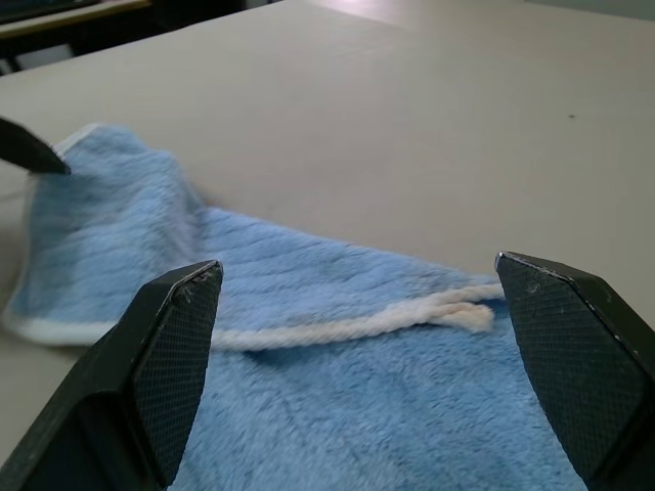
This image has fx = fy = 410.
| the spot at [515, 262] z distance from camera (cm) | 10 |
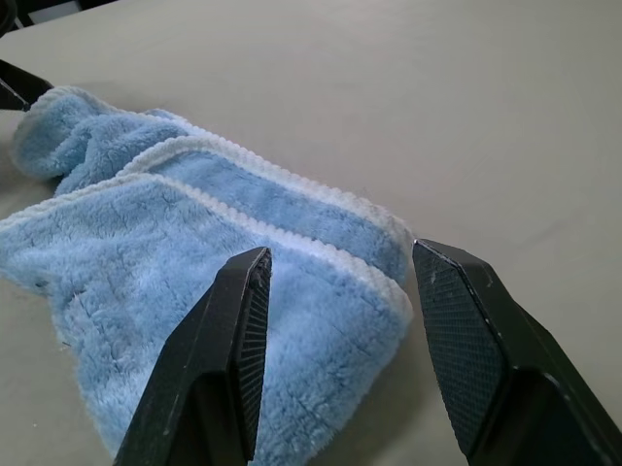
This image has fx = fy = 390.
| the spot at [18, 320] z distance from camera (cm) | 17 |
